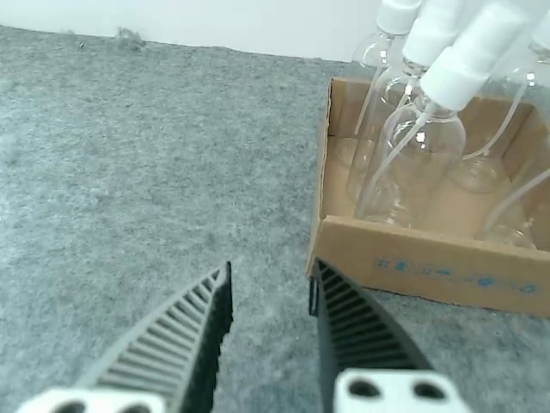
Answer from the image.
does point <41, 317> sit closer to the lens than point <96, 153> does yes
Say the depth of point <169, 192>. approximately 318 mm
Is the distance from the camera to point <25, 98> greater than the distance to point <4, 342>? yes
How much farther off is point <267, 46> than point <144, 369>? approximately 434 mm
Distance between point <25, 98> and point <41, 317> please approximately 257 mm
